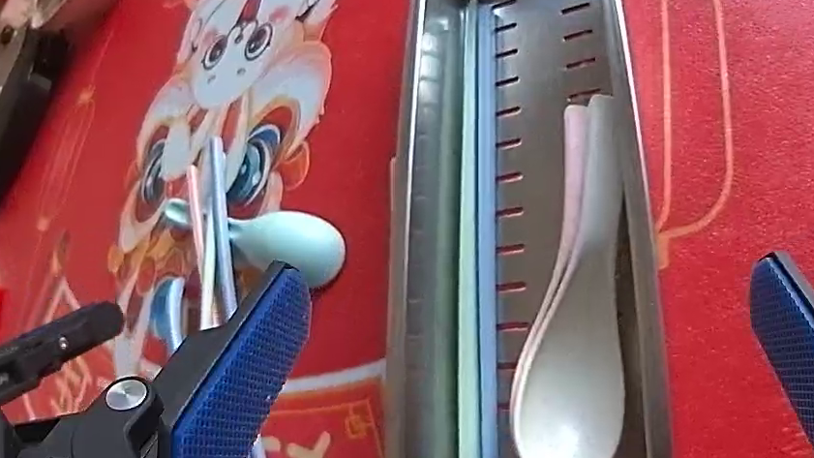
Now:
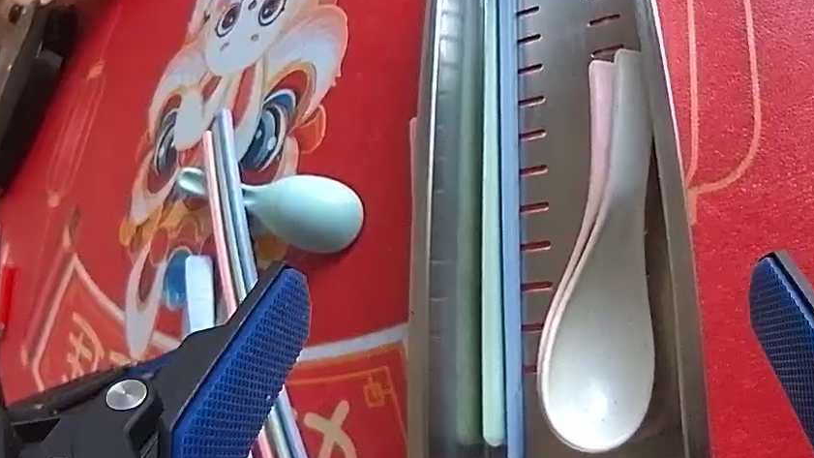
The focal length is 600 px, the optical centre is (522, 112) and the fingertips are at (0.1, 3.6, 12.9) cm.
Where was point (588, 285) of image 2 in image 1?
[561, 325]
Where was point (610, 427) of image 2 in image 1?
out of view
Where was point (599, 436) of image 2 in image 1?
out of view
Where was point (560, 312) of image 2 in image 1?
[534, 351]
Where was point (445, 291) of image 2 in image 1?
[423, 328]
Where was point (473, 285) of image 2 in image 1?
[450, 323]
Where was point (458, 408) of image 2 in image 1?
[435, 442]
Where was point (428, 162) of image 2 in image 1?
[406, 201]
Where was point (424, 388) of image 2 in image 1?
[402, 422]
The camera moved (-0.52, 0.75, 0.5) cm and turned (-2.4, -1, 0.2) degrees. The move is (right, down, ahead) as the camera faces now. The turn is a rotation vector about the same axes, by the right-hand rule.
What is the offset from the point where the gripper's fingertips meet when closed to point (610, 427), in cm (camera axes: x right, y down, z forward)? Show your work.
In image 1: out of view, so can't triangulate
Depth by eye ~ 16.2 cm
Right of the camera ~ 2.7 cm
Down from the camera ~ 9.5 cm
Offset = (right, down, depth) - fingertips = (2.7, 9.5, 16.2) - (0.1, 3.6, 12.9) = (2.6, 5.9, 3.3) cm
Between the fingers? no
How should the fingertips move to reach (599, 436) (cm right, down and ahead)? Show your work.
In image 1: out of view, so can't triangulate
Depth by eye ~ 16.1 cm
Right of the camera ~ 2.3 cm
Down from the camera ~ 9.8 cm
Offset = (right, down, depth) - fingertips = (2.3, 9.8, 16.1) - (0.1, 3.6, 12.9) = (2.2, 6.2, 3.2) cm
Between the fingers? no
